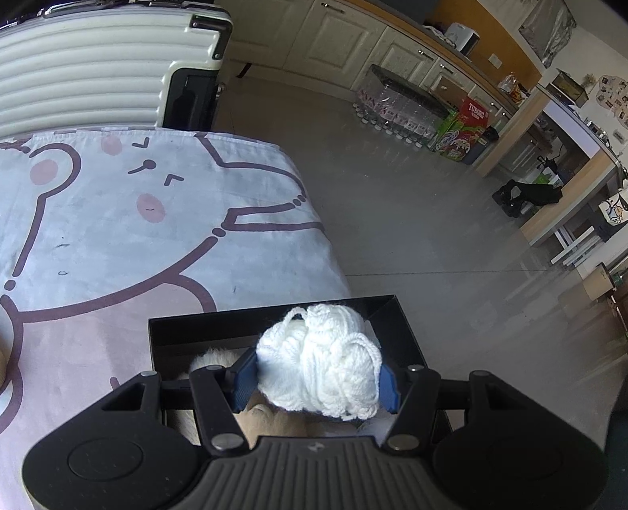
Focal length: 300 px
Of the two, the point at (119, 500) and the point at (69, 205), the farther is the point at (69, 205).
Comparing the point at (189, 218) and the point at (237, 154), the smaller distance from the camera belongs to the point at (189, 218).
Of the point at (89, 303) and the point at (322, 33), the one sitting further away is the point at (322, 33).
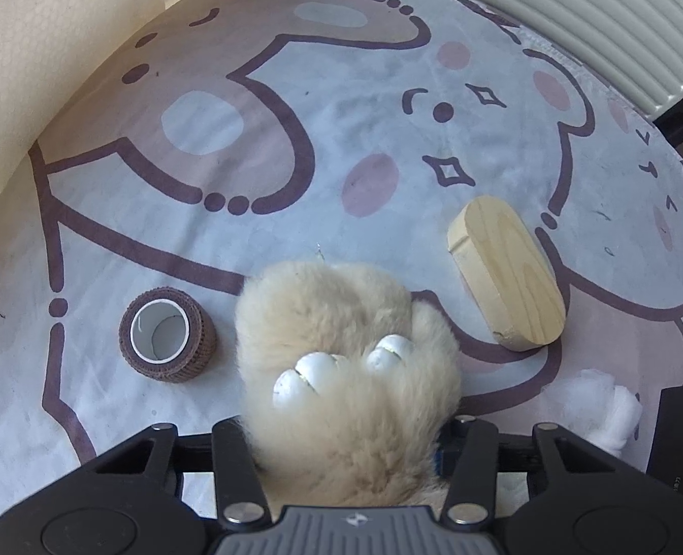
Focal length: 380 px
Of the two, the point at (396, 450) and the point at (171, 64), the farther is the point at (171, 64).
Comparing the point at (552, 410) and the point at (514, 44), the smaller distance from the camera belongs to the point at (552, 410).
